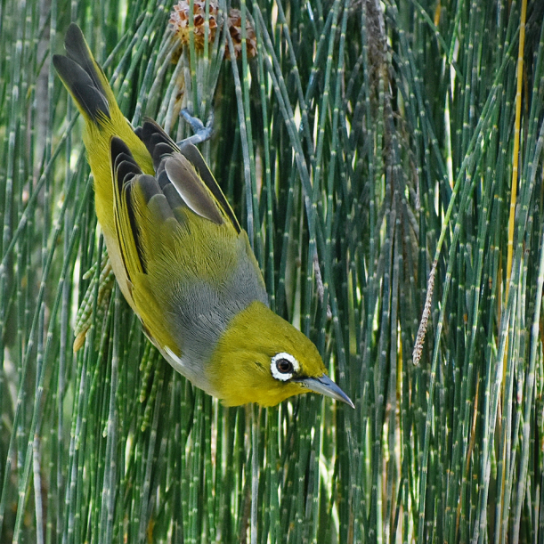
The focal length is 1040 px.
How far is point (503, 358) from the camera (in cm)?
19.7
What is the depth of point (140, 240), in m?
0.25
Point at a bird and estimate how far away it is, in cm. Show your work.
Position in the image: (183, 253)
Edge pixels: (66, 34), (277, 402)
Apparent span = √((277 - 66)² + (402 - 34)²) = 424 px
Real span ≈ 10.0 cm
Depth = focal length × real span / apparent span = 1040 × 10.0 / 424 = 24.5 cm
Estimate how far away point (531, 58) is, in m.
0.21
